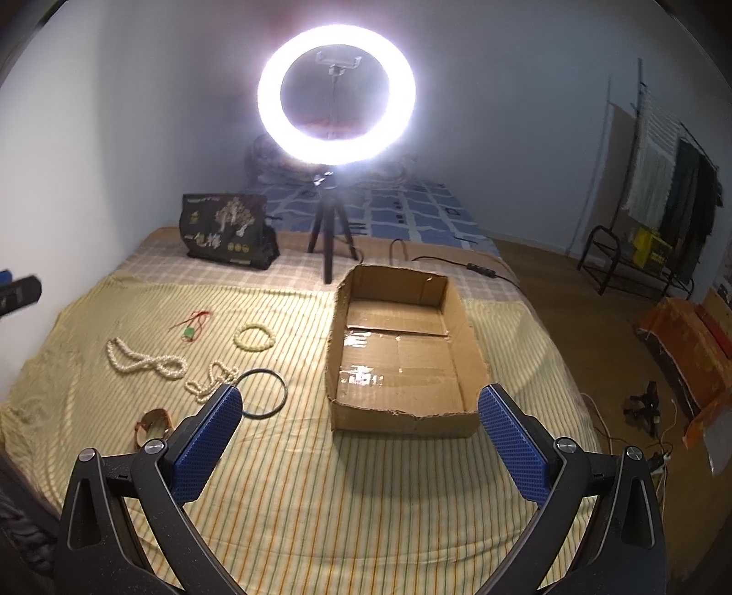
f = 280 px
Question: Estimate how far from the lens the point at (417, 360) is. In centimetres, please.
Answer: 36.3 cm

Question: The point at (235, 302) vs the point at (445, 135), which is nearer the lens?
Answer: the point at (235, 302)

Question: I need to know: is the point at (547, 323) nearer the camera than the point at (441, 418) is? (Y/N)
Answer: N

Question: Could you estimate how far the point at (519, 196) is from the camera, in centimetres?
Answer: 156.1 cm

